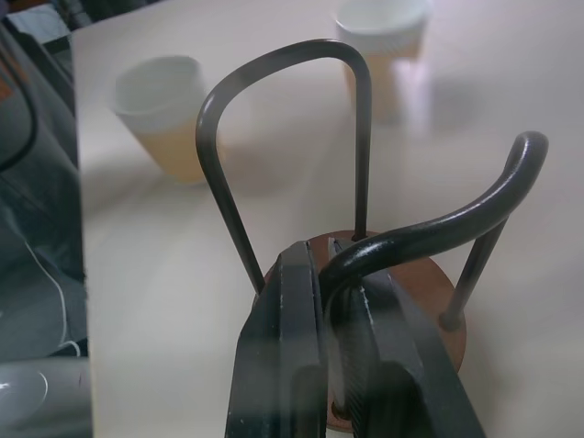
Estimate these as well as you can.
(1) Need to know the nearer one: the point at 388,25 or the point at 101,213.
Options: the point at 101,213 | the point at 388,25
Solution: the point at 388,25
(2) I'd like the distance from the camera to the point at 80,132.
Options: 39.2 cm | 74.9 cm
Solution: 39.2 cm
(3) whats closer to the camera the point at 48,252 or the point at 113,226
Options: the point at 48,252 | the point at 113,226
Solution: the point at 113,226
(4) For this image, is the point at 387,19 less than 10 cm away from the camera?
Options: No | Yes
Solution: No
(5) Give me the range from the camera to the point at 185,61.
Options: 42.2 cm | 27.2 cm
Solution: 27.2 cm
